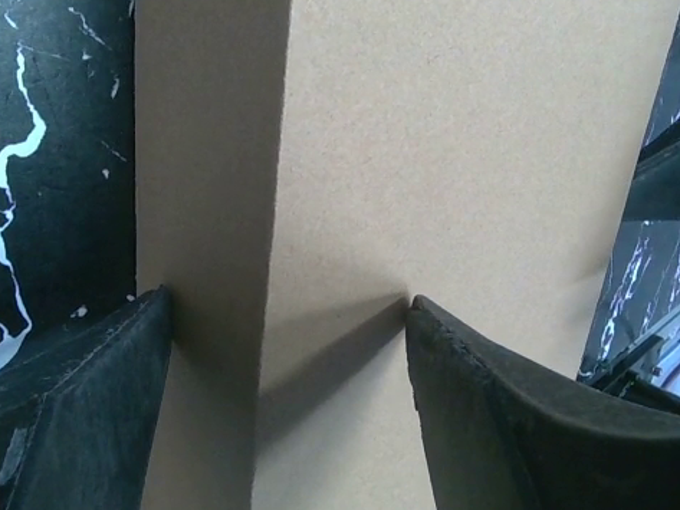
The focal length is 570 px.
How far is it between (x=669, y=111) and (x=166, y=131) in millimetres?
409

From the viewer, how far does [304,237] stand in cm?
11.2

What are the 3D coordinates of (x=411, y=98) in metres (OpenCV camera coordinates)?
(0.015, -0.034, 0.121)

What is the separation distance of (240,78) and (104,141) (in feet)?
0.18

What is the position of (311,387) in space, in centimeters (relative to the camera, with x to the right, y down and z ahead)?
(-0.7, 3.0, 13.0)

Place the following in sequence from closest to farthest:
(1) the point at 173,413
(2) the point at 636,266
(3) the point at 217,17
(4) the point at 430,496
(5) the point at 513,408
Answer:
1. (5) the point at 513,408
2. (3) the point at 217,17
3. (1) the point at 173,413
4. (4) the point at 430,496
5. (2) the point at 636,266

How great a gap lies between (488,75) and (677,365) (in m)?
0.71

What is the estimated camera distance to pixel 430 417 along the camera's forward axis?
124mm

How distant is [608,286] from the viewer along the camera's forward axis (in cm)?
45.3

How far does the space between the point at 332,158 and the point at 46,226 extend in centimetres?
7.8

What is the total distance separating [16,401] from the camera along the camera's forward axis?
0.07 meters

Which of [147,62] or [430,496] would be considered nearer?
[147,62]

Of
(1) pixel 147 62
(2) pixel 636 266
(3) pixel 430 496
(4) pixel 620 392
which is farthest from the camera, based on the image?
(4) pixel 620 392

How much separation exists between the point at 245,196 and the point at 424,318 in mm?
50

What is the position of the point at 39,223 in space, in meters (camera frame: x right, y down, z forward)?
(-0.075, -0.008, 0.135)

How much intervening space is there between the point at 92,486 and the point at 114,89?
94mm

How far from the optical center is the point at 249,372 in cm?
11.9

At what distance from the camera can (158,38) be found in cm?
12.4

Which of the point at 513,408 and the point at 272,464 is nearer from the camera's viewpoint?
the point at 513,408

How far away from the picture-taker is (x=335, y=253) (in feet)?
0.40

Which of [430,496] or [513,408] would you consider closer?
[513,408]

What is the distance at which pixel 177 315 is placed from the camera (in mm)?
140

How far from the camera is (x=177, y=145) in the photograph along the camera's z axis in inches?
4.92
